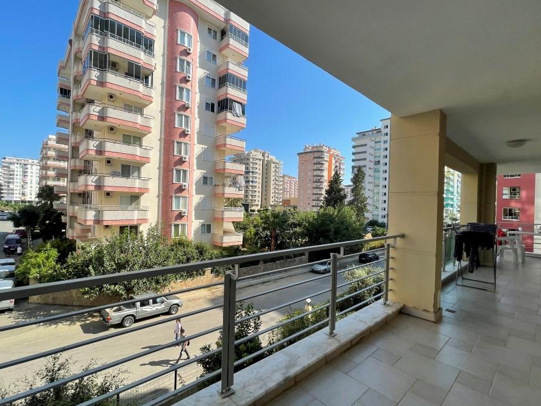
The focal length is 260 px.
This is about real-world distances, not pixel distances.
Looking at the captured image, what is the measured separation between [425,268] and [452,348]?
34.7 inches

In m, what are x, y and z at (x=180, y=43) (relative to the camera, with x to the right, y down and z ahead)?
(-4.75, -8.39, 13.56)

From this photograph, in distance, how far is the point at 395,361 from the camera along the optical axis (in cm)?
219

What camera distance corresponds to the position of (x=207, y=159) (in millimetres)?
14887

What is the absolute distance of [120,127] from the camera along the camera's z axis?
12.0m

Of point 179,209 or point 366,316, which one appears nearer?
point 366,316

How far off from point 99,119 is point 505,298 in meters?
14.4

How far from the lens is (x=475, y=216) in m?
5.99

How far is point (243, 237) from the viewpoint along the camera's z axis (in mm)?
17322

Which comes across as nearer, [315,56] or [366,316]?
[315,56]

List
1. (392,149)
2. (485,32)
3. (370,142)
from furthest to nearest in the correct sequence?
1. (370,142)
2. (392,149)
3. (485,32)

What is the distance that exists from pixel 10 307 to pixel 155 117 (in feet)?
31.8

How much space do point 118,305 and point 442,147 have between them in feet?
11.5

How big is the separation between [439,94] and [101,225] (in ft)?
44.6

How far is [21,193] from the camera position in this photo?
243 ft

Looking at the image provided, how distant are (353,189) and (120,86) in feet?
88.7

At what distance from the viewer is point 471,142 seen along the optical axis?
14.6 feet

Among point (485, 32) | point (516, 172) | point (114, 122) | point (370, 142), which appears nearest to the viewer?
point (485, 32)

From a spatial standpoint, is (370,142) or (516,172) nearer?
(516,172)

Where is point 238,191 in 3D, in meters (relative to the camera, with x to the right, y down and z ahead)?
(-1.89, -0.69, 15.32)

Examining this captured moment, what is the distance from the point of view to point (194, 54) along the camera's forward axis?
14245 millimetres

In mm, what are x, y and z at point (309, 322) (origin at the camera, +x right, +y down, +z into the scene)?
(543, 1668, 3570)

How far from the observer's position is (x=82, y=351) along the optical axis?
20.2ft
